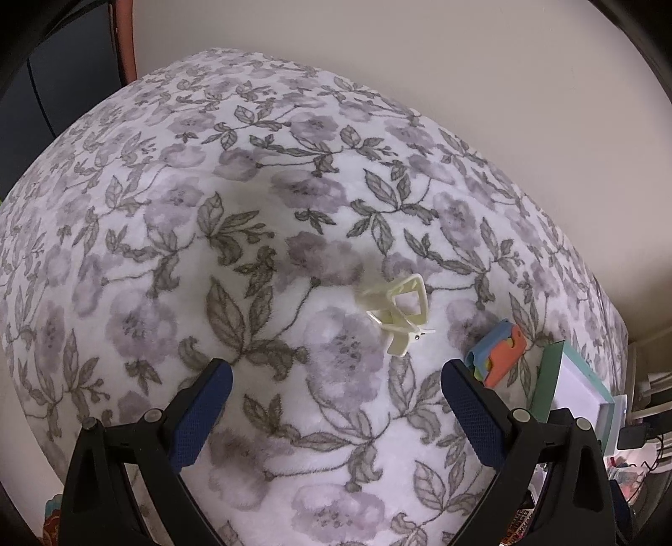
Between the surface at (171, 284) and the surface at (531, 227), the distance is 450 mm.
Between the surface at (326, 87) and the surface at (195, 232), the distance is 337 mm.
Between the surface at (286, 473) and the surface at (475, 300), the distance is 222 mm.
